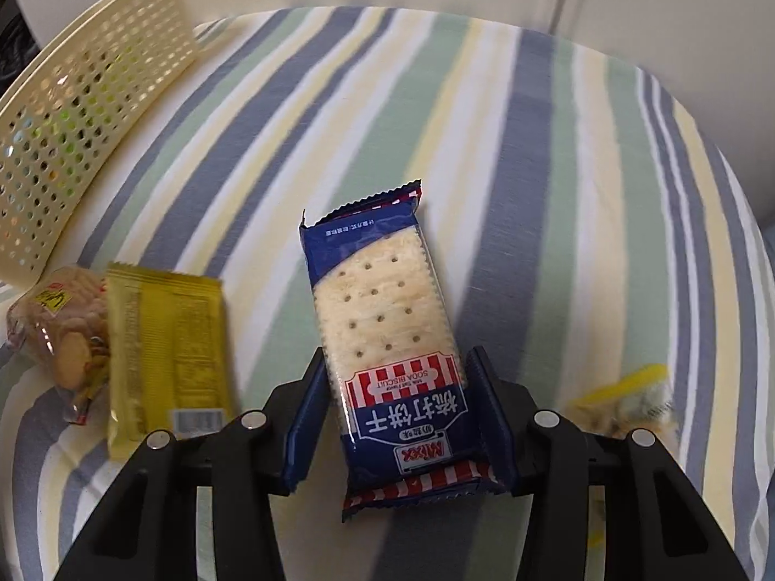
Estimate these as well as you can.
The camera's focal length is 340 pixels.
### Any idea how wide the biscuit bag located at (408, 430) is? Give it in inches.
1.7 in

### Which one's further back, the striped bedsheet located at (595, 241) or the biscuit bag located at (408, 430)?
the striped bedsheet

